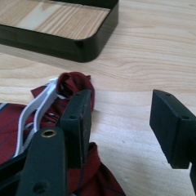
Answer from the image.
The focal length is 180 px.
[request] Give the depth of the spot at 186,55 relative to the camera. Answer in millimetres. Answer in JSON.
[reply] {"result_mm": 185}
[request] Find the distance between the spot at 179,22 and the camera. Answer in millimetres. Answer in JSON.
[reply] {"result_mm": 218}
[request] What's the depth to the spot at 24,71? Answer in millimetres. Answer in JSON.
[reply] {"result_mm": 198}
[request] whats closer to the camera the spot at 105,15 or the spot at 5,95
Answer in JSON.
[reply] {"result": "spot at 5,95"}
